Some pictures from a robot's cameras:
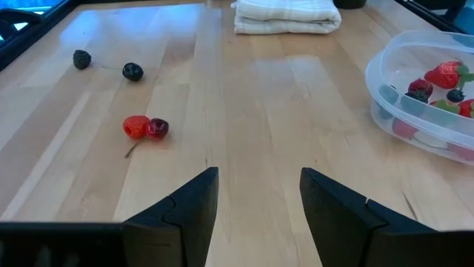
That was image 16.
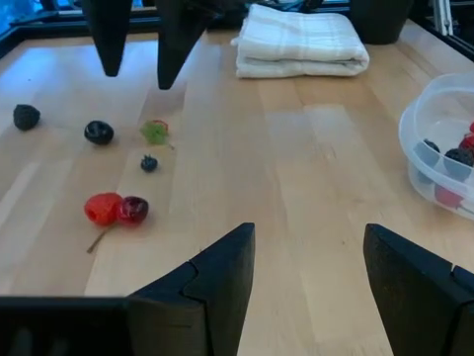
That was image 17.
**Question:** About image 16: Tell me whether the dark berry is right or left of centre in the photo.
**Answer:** Right.

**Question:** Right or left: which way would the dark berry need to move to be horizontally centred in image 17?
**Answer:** Right.

